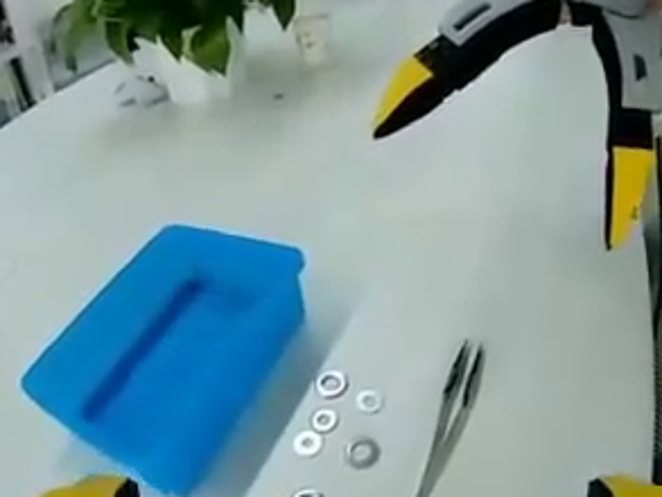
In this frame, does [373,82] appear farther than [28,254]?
Yes

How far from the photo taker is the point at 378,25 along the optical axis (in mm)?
1015

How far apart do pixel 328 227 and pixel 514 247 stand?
0.16 meters

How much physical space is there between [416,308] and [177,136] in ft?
1.46

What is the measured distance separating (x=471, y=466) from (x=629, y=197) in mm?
159

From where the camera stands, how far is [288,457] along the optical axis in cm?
24.6

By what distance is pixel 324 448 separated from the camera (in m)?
0.25

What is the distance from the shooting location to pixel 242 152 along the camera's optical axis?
0.55 meters

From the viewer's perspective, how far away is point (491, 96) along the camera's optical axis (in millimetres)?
615

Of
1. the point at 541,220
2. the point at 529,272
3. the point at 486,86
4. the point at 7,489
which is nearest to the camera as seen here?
the point at 7,489

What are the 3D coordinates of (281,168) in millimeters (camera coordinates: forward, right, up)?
(507, -54, 86)

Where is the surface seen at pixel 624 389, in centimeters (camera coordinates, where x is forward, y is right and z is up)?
(24.3, 18.0, -8.6)

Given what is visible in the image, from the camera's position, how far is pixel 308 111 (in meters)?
0.62

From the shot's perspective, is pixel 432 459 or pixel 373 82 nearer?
pixel 432 459

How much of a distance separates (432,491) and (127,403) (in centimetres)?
19.8

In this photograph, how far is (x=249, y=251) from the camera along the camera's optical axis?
1.054ft

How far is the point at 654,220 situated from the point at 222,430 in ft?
1.28

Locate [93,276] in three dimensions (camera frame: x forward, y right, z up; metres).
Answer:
(0.397, -0.217, -0.024)

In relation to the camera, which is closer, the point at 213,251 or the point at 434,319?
the point at 434,319

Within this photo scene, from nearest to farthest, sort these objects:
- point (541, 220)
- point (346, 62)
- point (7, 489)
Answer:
point (7, 489) → point (541, 220) → point (346, 62)

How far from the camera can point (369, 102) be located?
0.62 meters

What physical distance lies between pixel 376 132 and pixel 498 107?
39.1cm

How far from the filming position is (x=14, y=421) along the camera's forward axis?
0.28m
